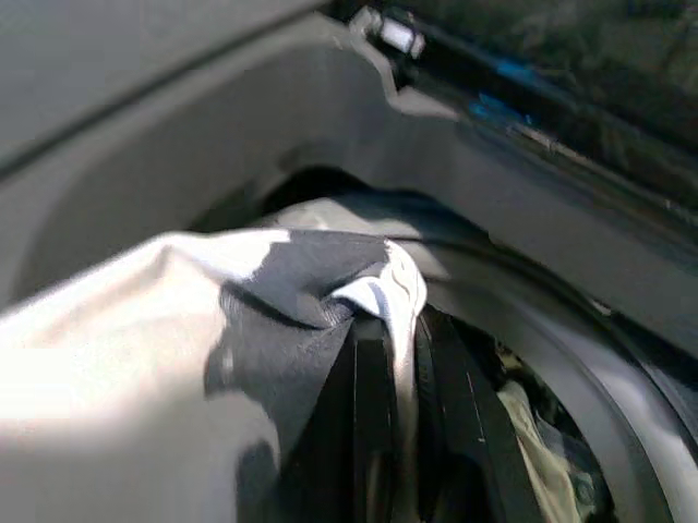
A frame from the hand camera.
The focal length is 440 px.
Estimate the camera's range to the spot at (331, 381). About 0.08 m
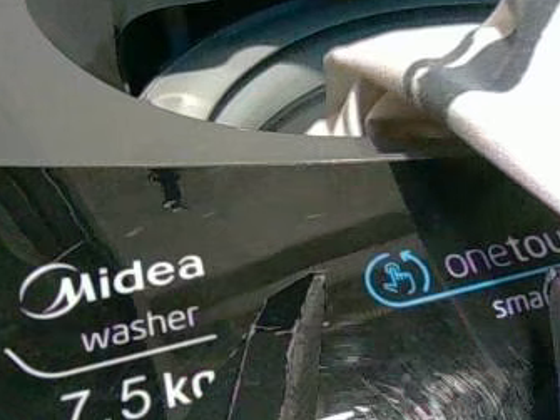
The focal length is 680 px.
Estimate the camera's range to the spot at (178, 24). About 0.38 m
